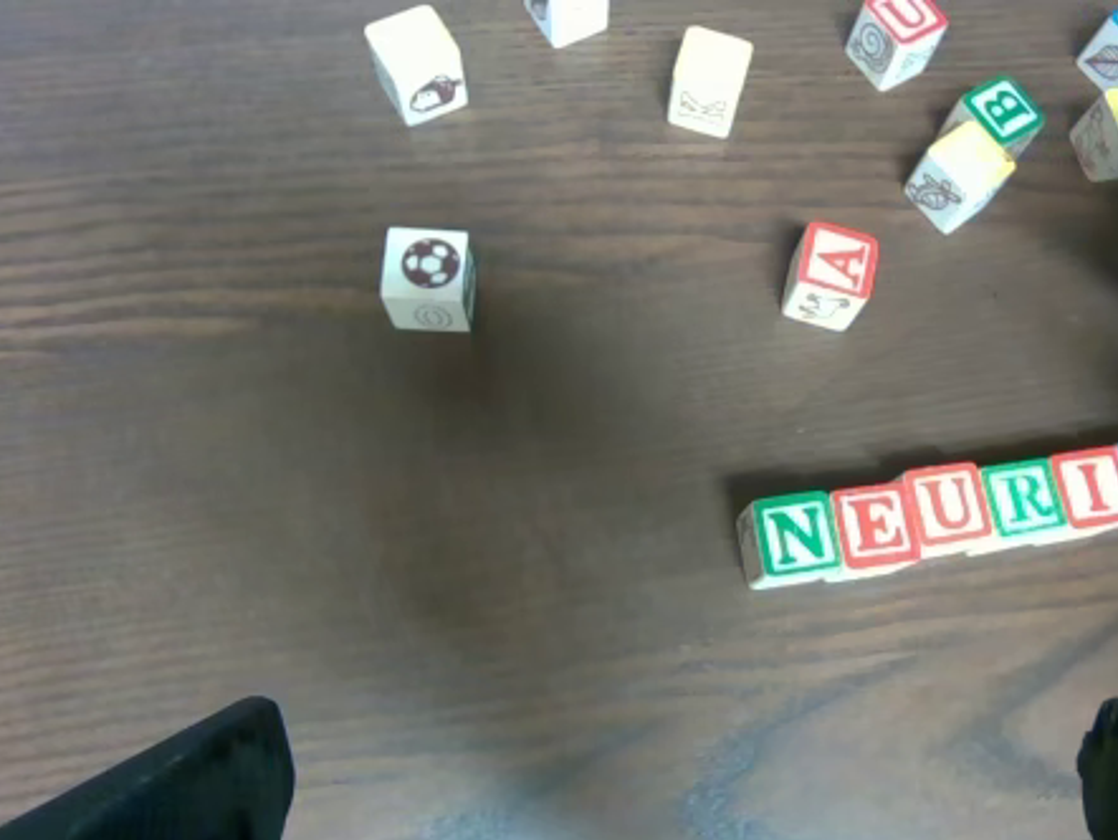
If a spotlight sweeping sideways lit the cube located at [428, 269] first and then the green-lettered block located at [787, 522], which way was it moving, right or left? Right.
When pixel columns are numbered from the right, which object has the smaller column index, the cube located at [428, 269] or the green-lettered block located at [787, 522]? The green-lettered block.
